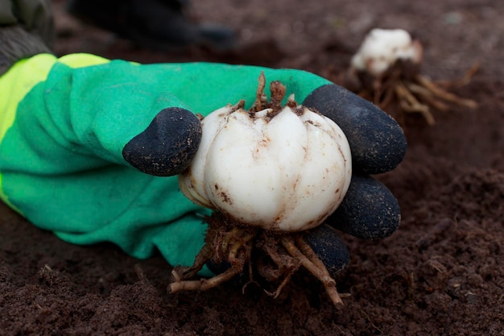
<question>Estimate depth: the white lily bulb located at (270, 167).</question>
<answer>around 380mm</answer>
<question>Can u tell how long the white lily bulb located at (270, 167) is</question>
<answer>around 74mm</answer>
